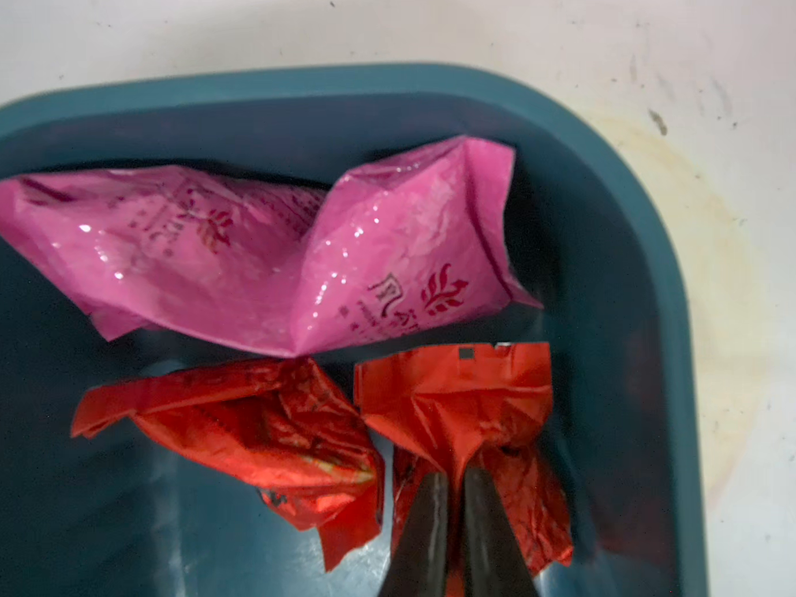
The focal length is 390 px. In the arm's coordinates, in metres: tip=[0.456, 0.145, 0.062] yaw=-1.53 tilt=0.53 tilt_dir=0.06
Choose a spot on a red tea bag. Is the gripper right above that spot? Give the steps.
Red tea bag: at (262, 418)
Spot straight below the gripper: (453, 494)
Gap right in the image ~ -0.051 m
Gap up in the image ~ 0.014 m
Image right, in the arm's axes = (cos(yaw), sin(yaw)) = (cos(-1.53), sin(-1.53)) = (0.041, -0.999)
Image up, in the arm's axes = (-sin(yaw), cos(yaw)) = (0.999, 0.041)
Move = gap right * image right + gap up * image up = -0.051 * (0.041, -0.999) + 0.014 * (0.999, 0.041) = (0.012, 0.052) m
New position = tip + move = (0.456, 0.145) + (0.012, 0.052) = (0.468, 0.197) m
Distance to move = sqrt(0.012**2 + 0.052**2) = 0.053 m
Lined up (within 0.02 m)? 0.053 >= 0.02, so no
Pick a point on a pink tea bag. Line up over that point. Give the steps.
Pink tea bag: at (273, 269)
Spot straight below the gripper: (453, 494)
Gap right in the image ~ -0.043 m
Gap up in the image ~ 0.051 m
Image right, in the arm's axes = (cos(yaw), sin(yaw)) = (cos(-1.53), sin(-1.53)) = (0.041, -0.999)
Image up, in the arm's axes = (-sin(yaw), cos(yaw)) = (0.999, 0.041)
Move = gap right * image right + gap up * image up = -0.043 * (0.041, -0.999) + 0.051 * (0.999, 0.041) = (0.049, 0.045) m
New position = tip + move = (0.456, 0.145) + (0.049, 0.045) = (0.505, 0.190) m
Distance to move = sqrt(0.049**2 + 0.045**2) = 0.067 m
Already lined up (within 0.02 m)? 0.067 >= 0.02, so no
